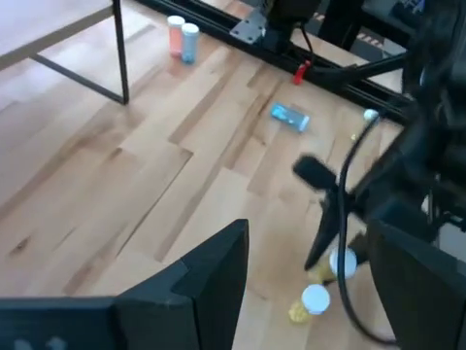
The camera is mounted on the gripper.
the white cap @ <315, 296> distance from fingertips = 217 mm
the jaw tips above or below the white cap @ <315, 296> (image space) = above
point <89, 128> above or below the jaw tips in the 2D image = above
